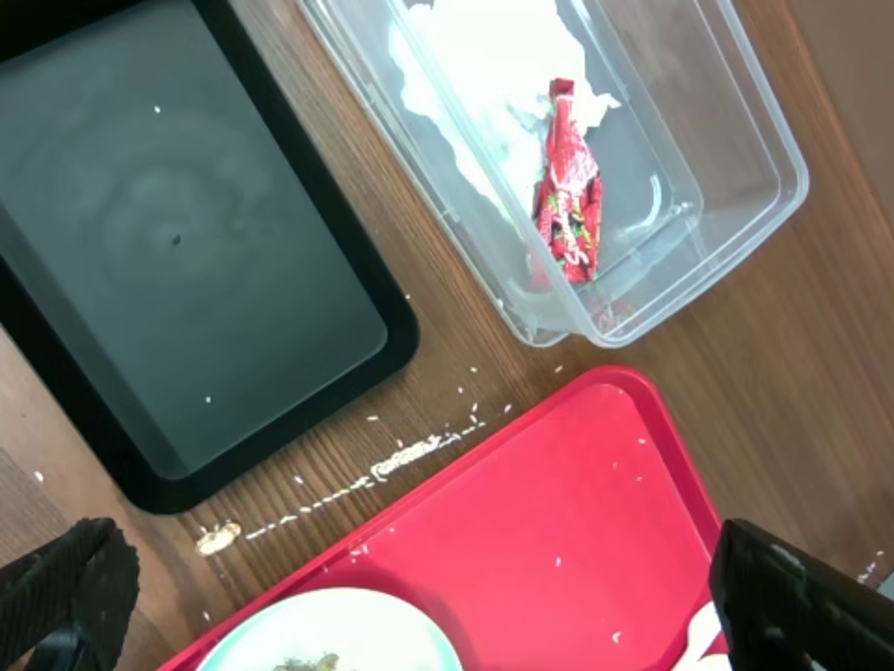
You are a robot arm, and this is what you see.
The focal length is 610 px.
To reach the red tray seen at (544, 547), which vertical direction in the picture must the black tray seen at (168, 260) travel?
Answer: down
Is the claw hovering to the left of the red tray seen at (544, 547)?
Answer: yep
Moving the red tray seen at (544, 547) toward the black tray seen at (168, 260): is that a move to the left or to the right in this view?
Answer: left
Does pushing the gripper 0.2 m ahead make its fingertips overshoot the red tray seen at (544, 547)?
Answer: nope
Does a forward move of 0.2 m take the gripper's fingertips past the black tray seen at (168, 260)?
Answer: nope
